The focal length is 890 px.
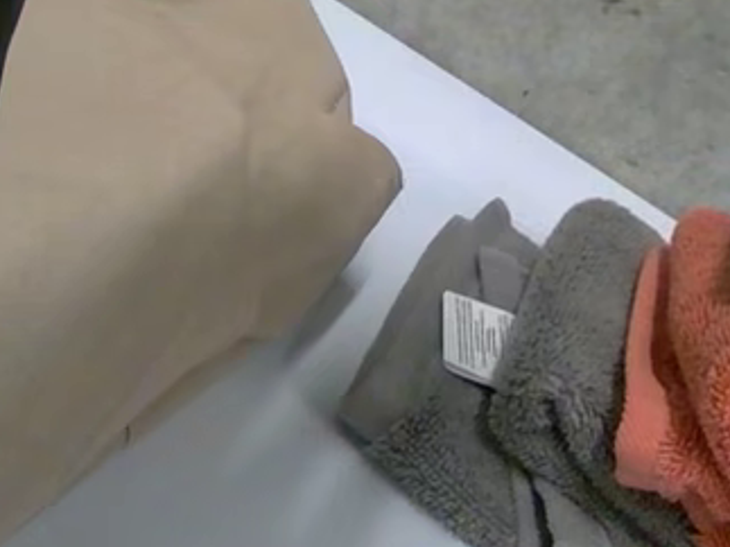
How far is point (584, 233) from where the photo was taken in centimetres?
38.9

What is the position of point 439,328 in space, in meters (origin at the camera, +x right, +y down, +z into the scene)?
(0.028, 0.020, 0.332)

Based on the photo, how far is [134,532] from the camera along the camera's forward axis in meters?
0.23

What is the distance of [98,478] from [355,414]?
3.14 inches

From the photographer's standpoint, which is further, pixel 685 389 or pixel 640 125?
pixel 640 125

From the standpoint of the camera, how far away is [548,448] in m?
0.28

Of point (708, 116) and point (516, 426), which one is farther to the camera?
point (708, 116)

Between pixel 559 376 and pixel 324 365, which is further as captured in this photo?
pixel 324 365

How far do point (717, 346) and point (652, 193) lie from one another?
0.44 meters

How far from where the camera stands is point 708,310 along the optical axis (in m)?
0.26

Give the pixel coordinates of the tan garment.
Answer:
(64, 317)

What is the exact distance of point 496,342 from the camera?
338mm

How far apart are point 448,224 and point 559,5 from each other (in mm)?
259

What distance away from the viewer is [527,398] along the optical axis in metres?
0.28

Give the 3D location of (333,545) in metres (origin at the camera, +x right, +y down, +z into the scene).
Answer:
(-0.008, 0.075, 0.260)

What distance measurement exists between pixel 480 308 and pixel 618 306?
53mm

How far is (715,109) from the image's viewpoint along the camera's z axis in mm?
608

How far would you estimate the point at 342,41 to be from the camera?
22.91 inches
